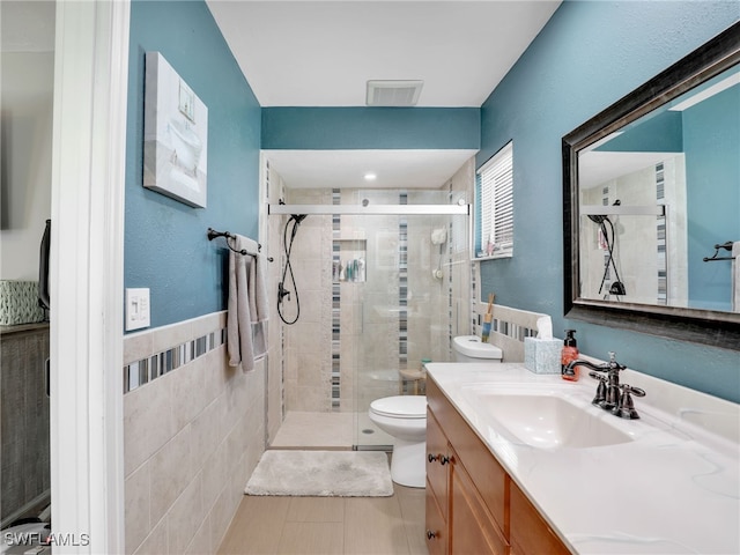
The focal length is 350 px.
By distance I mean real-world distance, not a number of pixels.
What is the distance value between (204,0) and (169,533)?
84.0 inches

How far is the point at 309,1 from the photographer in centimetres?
155

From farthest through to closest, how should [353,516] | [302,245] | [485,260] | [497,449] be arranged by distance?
[302,245], [485,260], [353,516], [497,449]

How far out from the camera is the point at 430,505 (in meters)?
1.52

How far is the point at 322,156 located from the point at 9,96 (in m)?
1.64

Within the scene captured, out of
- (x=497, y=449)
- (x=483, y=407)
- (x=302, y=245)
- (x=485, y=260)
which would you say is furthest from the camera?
(x=302, y=245)

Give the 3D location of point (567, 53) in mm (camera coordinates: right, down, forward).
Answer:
(839, -953, 1485)

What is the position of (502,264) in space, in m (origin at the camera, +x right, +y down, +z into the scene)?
(0.82, -0.08, 2.15)

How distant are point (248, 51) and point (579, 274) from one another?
198cm

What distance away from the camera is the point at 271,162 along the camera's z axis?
108 inches

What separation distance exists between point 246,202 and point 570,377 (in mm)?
1960

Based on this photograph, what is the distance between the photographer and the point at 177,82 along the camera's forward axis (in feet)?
4.00

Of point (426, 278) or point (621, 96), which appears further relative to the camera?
point (426, 278)

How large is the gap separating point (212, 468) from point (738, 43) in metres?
2.25

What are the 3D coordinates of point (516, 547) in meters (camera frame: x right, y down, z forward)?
(0.30, 0.55, 0.71)

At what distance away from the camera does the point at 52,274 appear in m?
0.90

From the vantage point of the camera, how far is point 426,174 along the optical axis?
120 inches

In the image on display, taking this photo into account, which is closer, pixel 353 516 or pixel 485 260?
pixel 353 516

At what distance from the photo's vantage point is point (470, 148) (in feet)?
8.25

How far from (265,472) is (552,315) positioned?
1.99 m

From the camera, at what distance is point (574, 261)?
142cm

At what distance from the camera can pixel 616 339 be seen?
3.93 ft
